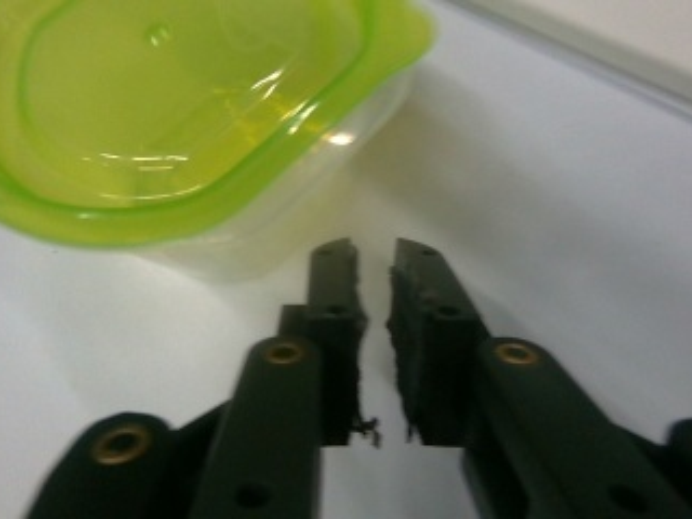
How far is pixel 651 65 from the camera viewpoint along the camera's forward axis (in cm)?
14.5

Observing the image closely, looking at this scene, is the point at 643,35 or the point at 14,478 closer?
the point at 14,478

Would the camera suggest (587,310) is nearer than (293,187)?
Yes

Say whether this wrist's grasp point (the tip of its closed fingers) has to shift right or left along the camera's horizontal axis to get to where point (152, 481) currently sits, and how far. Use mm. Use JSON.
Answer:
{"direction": "left", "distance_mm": 26}

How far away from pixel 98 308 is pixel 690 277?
17.0cm

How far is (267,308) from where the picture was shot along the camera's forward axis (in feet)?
0.451

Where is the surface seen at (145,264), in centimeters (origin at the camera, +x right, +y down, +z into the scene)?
(-6.4, 0.2, 14.7)

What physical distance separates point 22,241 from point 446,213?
0.142m

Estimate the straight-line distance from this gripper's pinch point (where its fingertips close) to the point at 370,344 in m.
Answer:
0.020

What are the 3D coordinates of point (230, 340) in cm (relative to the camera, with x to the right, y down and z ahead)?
(-3.3, 2.3, 13.4)

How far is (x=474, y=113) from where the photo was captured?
15.8cm

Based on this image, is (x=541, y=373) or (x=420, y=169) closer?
(x=541, y=373)

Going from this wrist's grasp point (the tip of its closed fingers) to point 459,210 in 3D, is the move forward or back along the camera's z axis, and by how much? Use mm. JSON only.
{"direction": "forward", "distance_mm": 32}

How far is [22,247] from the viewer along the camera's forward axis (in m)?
0.154

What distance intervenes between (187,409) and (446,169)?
0.106 m

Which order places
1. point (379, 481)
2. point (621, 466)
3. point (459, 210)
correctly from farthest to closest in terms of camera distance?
point (459, 210) → point (379, 481) → point (621, 466)

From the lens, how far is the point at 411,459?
11.7cm

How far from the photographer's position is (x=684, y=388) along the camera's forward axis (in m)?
0.118

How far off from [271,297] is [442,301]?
7.0 cm

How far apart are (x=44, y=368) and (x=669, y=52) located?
20.9cm

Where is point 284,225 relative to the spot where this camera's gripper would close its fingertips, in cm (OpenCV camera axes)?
(-2.3, -1.7, 3.6)

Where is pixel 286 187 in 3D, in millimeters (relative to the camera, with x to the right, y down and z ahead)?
(-20, -24, 154)

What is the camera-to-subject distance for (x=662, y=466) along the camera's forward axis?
0.193ft

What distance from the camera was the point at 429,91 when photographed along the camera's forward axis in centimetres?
16.4

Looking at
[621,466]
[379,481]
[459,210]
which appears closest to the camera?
[621,466]

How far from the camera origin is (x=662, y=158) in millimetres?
145
